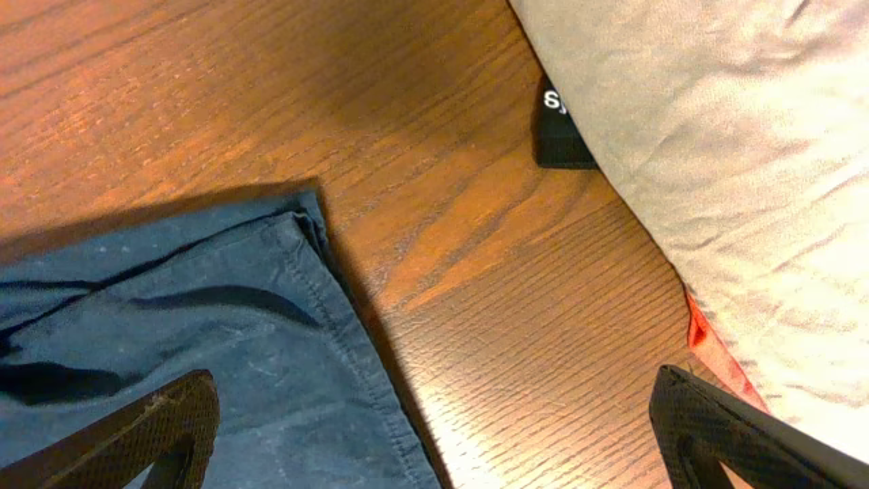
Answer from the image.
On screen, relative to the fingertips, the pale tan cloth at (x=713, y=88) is higher.
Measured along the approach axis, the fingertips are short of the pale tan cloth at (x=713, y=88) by 15.0 centimetres.
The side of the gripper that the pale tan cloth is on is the right.
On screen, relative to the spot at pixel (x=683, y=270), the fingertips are lower.
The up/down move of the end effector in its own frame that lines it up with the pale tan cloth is 5.1 centimetres up.
